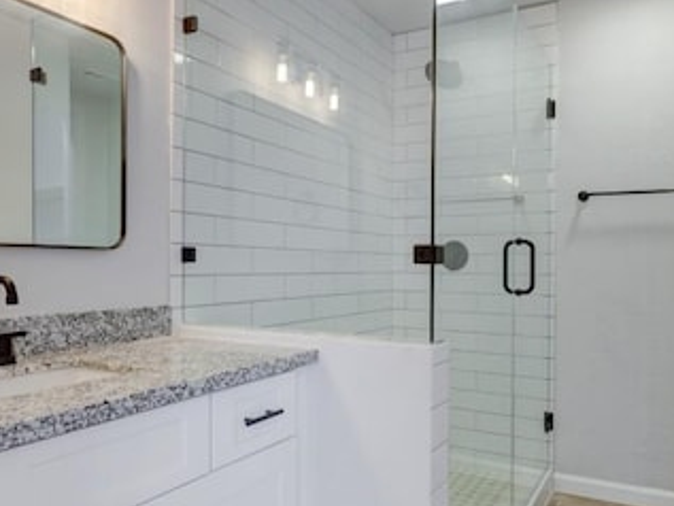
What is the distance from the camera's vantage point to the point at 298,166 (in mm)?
2525

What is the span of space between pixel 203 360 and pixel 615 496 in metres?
2.25

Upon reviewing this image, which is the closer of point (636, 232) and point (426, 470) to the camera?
point (426, 470)

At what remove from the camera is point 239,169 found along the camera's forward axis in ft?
7.29

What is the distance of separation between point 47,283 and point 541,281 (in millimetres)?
2196

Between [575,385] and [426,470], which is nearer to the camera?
[426,470]

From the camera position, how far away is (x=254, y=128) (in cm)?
230

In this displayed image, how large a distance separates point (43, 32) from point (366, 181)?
5.15 feet

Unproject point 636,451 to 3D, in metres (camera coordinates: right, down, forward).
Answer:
(1.42, 0.94, 2.62)

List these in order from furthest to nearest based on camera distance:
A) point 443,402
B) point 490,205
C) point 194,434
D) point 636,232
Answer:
point 636,232
point 490,205
point 443,402
point 194,434

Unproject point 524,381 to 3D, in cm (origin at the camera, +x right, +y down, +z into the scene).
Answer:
(88, 60, 262)

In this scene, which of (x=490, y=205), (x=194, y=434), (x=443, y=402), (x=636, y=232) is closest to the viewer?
(x=194, y=434)

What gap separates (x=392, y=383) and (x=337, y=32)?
1.87 m

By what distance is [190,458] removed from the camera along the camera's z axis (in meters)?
1.24

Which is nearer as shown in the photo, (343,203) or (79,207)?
(79,207)

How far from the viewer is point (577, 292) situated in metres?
2.79

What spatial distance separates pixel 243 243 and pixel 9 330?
91 cm

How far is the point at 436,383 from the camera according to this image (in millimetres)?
1461

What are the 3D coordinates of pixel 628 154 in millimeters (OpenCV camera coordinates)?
(1389, -467, 2673)

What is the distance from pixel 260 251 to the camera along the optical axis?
229 cm

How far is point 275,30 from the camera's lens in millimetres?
2381

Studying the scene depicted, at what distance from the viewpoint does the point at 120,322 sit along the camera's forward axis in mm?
1738

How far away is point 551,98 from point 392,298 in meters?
1.56
